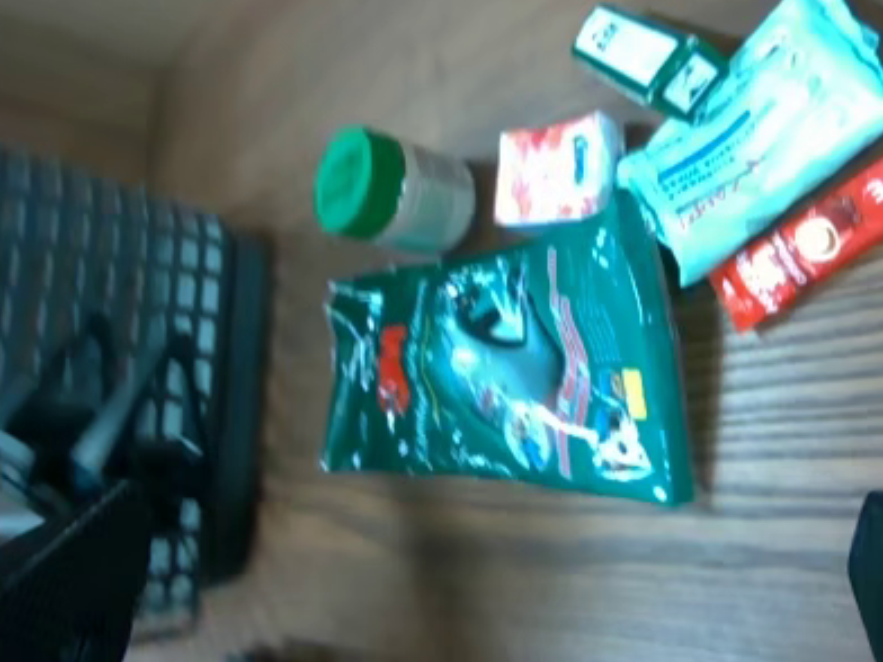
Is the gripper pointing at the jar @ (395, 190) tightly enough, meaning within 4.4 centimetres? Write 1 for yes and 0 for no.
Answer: 0
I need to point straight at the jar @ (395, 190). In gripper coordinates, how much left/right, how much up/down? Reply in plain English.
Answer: The sideways and vertical offset from the gripper's axis to the jar @ (395, 190) is 0.063 metres left and 0.070 metres down.
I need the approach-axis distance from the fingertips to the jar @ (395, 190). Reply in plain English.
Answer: The forward distance from the fingertips along the tool axis to the jar @ (395, 190) is 0.328 metres.
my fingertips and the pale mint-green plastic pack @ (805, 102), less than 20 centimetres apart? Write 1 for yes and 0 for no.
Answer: 0
